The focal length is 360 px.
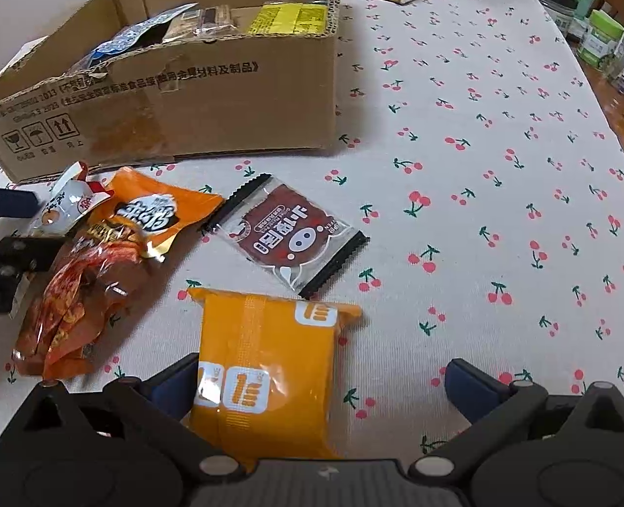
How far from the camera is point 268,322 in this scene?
0.126m

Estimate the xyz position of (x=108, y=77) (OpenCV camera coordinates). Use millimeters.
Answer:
(-105, -92, 151)

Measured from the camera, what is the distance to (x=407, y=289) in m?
0.167

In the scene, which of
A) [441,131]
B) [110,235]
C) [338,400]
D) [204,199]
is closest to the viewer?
[338,400]

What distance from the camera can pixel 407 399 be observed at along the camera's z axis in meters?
0.140

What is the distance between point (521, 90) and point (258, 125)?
23.8 cm

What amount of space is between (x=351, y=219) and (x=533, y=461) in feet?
0.497

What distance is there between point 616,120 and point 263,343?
0.397 meters

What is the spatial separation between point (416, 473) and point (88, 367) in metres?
0.156

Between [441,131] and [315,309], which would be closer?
[315,309]

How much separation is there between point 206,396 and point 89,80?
16.7 centimetres

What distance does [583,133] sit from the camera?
0.236 m

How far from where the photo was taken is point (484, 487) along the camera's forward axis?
0.045 meters

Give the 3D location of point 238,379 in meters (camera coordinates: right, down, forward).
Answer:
(-0.025, 0.042, 0.115)

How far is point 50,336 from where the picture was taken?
0.435ft

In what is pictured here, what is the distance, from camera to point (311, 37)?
144 mm

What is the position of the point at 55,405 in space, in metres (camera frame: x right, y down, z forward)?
(-0.064, 0.036, 0.068)

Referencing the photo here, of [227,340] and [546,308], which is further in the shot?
[546,308]

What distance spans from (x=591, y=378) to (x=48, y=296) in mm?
268

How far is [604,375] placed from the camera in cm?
13.7

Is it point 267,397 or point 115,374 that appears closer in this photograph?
point 267,397

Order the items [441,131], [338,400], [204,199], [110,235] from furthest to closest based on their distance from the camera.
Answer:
[441,131] > [204,199] > [110,235] > [338,400]

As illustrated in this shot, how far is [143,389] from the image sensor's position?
0.088 meters
